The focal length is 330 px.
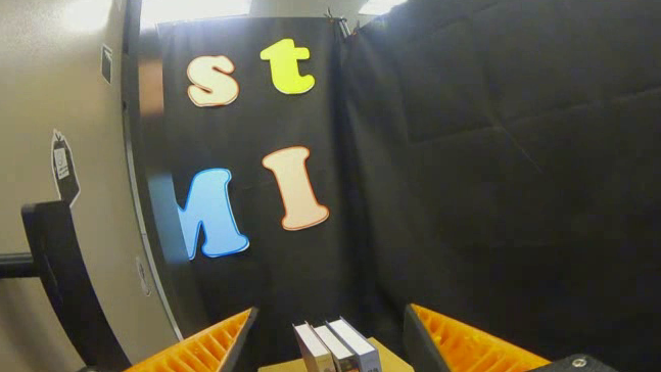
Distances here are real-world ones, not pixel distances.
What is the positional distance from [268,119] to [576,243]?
957 millimetres

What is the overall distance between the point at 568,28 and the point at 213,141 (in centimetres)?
103.5

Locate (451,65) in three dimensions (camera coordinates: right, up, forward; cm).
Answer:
(32.1, 36.4, 79.8)

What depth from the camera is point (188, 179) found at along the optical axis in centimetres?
96.9

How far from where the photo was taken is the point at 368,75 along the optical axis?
104.3cm

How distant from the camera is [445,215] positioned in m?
0.868

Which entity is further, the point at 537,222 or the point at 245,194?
the point at 245,194

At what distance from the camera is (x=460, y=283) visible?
838 mm

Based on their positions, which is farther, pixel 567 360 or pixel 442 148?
pixel 442 148

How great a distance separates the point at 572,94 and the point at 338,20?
97.1 centimetres

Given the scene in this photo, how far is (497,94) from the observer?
0.695 m

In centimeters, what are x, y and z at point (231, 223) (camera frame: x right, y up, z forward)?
(-29.7, -13.0, 97.1)

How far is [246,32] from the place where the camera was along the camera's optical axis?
1087 millimetres

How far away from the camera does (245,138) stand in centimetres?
102.2

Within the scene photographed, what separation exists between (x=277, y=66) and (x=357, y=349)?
3.341ft

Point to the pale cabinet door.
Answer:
[9, 127]

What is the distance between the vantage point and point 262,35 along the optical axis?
3.596ft

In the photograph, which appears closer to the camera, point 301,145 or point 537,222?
point 537,222
